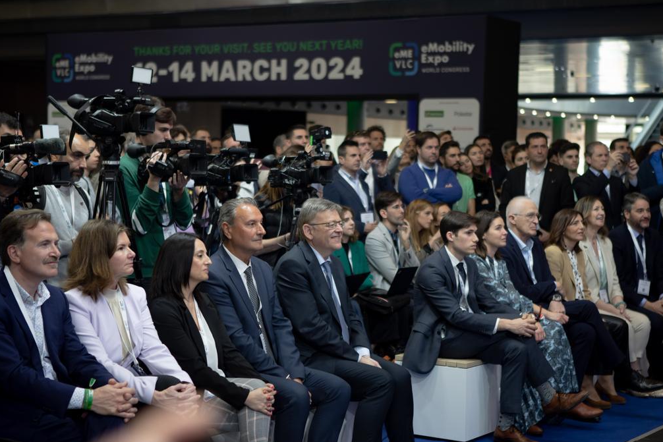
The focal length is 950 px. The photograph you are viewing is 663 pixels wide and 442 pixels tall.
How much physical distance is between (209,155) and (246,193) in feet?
6.08

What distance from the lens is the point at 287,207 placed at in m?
6.03

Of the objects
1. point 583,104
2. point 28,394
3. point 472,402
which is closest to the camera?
point 28,394

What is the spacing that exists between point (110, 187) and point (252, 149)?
1.14m

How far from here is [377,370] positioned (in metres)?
4.64

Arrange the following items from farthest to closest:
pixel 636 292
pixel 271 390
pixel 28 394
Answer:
pixel 636 292, pixel 271 390, pixel 28 394

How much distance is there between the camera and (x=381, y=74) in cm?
1066

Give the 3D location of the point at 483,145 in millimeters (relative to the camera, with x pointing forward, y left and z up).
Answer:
(9416, -1497, 740)

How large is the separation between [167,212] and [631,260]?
3901 mm

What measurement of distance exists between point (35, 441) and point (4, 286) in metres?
0.56

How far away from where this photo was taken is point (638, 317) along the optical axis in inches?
276

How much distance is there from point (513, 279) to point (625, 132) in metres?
18.3

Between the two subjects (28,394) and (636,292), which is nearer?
(28,394)

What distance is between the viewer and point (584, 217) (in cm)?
703

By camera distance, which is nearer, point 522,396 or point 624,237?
point 522,396

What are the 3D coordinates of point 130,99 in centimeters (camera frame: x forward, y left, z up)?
(457, 96, 58)

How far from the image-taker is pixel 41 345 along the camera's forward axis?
3498 mm

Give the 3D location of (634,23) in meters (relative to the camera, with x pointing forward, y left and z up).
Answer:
(10.73, -3.40, 2.22)

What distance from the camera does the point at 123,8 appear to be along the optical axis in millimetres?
12891

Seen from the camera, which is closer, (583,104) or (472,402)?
(472,402)

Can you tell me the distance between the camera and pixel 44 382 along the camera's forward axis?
11.1 ft

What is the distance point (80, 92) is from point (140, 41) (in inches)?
43.0

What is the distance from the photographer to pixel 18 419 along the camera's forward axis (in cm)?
338
